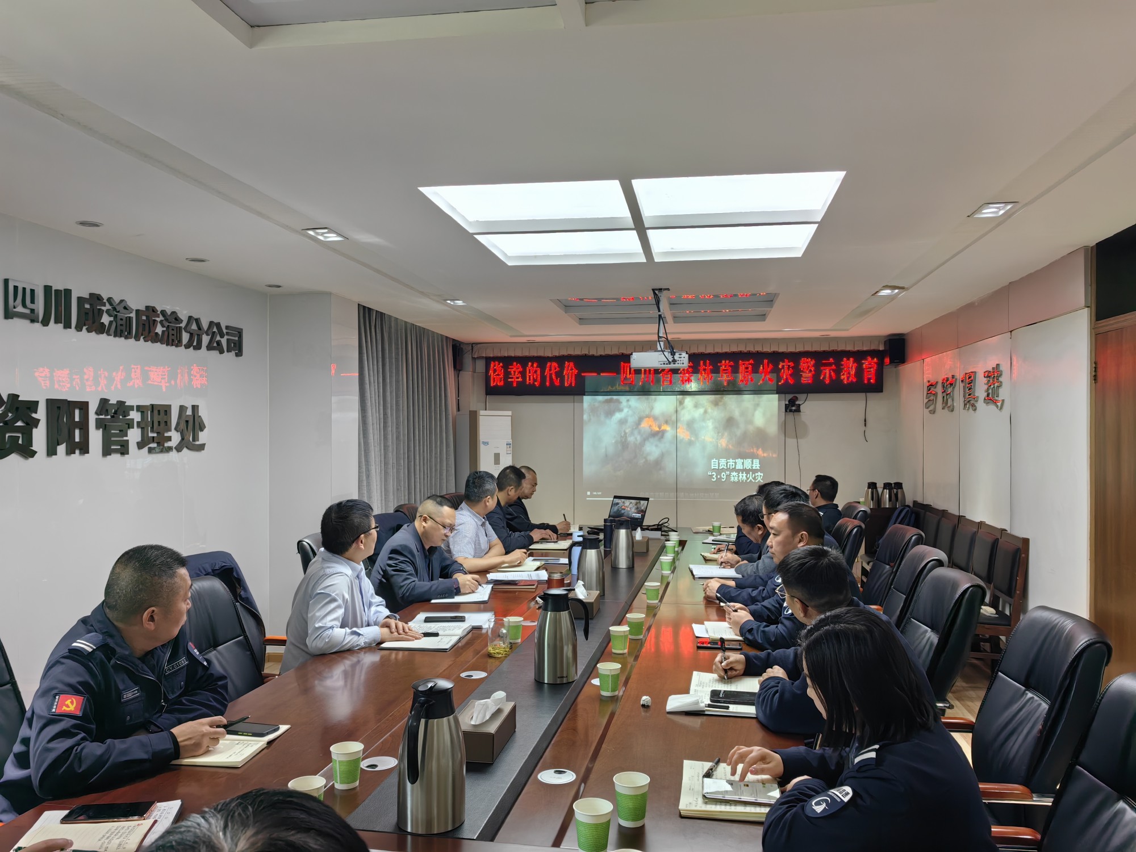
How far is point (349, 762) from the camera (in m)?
1.910
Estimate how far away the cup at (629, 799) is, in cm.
176.8
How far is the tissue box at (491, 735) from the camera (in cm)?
220.2
